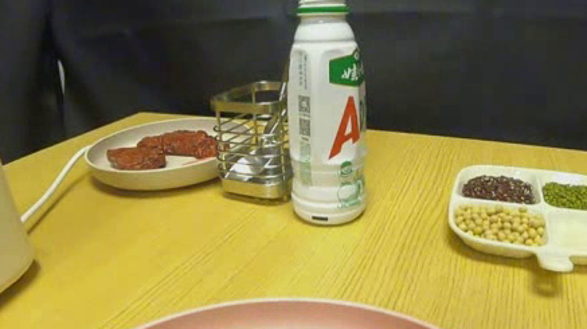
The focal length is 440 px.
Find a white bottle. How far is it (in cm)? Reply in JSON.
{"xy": [324, 96], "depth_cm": 31.3}
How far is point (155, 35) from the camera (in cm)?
79.0
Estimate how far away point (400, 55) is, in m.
0.643
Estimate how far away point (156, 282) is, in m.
0.286
